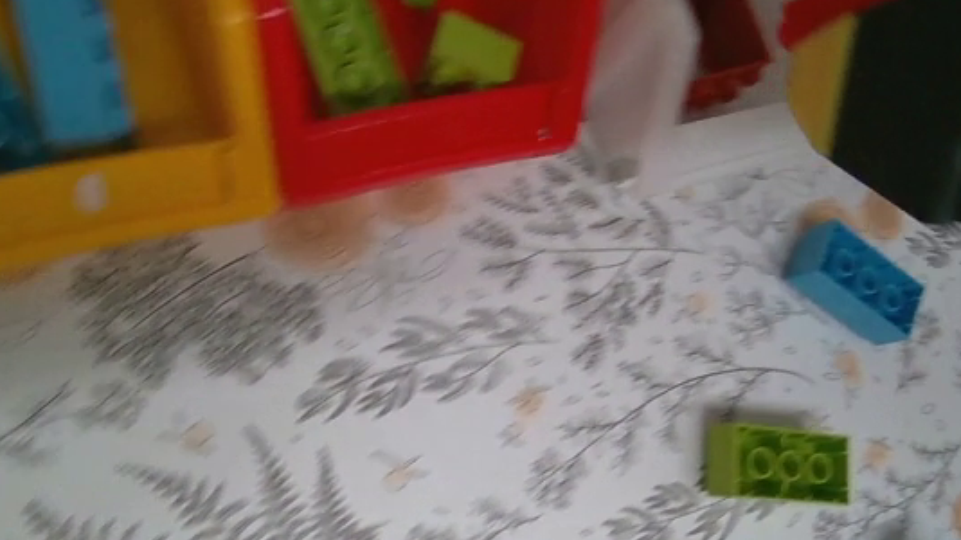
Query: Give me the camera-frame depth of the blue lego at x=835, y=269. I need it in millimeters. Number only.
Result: 327
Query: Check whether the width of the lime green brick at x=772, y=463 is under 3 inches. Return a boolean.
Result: true
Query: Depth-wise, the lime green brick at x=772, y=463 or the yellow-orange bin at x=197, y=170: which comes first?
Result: yellow-orange bin
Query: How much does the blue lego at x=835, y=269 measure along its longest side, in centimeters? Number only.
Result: 6.9
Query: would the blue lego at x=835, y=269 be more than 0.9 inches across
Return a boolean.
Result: true
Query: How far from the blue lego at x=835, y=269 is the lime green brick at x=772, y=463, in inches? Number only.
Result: 3.9
